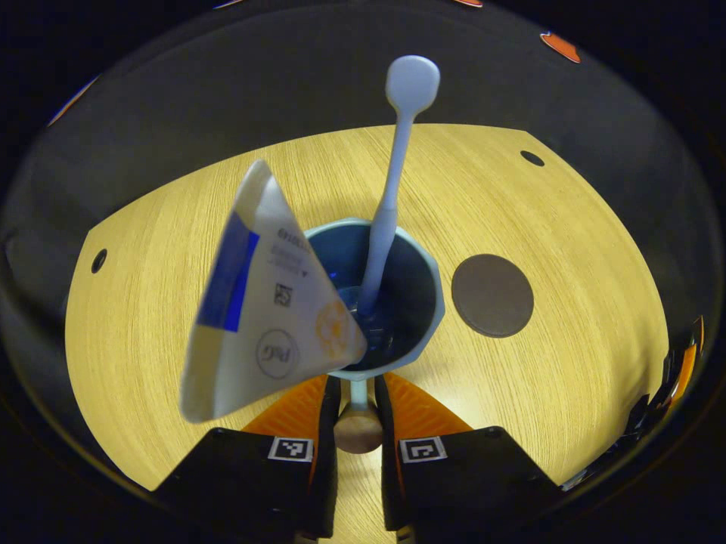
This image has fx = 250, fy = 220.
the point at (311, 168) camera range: 34.0 cm.
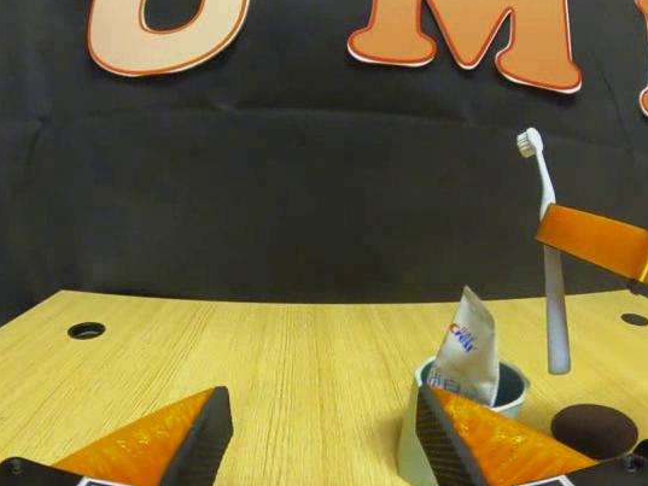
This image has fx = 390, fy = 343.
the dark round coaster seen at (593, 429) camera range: 28.0 cm.
